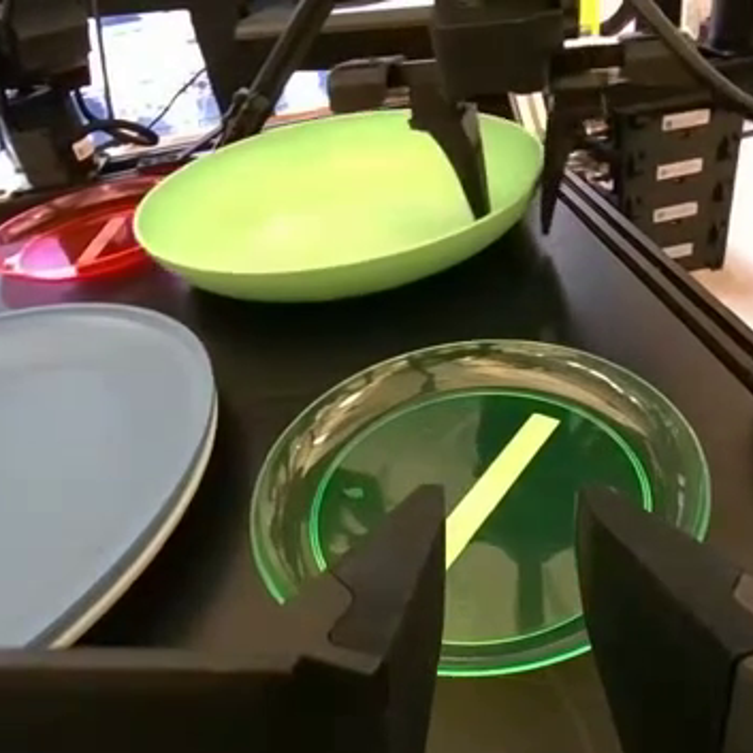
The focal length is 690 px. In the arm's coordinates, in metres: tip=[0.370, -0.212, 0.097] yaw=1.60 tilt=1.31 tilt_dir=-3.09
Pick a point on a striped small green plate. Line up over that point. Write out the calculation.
Striped small green plate: pixel (481, 502)
Going straight down, the gripper lands: below the image
Gap right in the image ≈ -0.005 m
Gap up in the image ≈ 0.098 m
Image right, in the arm's axes = (cos(yaw), sin(yaw)) = (cos(1.60), sin(1.60)) = (-0.029, 1.000)
Image up, in the arm's axes = (-sin(yaw), cos(yaw)) = (-1.000, -0.029)
Move = gap right · image right + gap up · image up = -0.005 · (-0.029, 1.000) + 0.098 · (-1.000, -0.029) = (-0.098, -0.008) m
Goal = tip + move = (0.370, -0.212) + (-0.098, -0.008) = (0.272, -0.220) m
Distance to move = √((-0.098)² + (-0.008)²) = 0.098 m
Lined up to begin with (within 0.02 m)? 0.098 ≥ 0.02, so no
